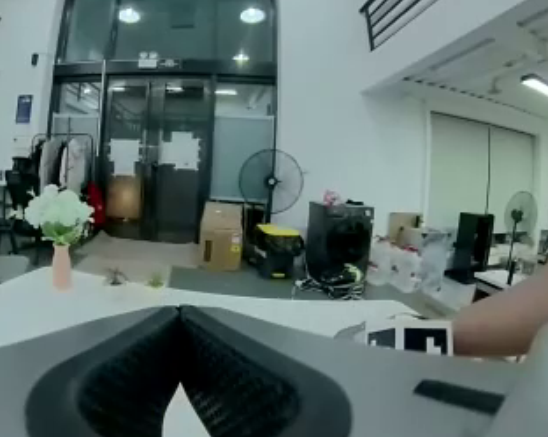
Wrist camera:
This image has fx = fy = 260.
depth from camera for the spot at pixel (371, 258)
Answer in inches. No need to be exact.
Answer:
141 inches
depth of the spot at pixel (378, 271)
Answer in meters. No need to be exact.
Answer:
3.56 meters
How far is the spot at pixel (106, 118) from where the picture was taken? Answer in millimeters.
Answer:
3441 millimeters
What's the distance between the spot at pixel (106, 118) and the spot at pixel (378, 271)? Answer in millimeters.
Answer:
4513 millimeters
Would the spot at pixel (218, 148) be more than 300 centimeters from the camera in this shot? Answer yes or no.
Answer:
yes
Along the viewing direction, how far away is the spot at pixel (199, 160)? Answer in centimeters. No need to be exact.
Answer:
391 centimeters
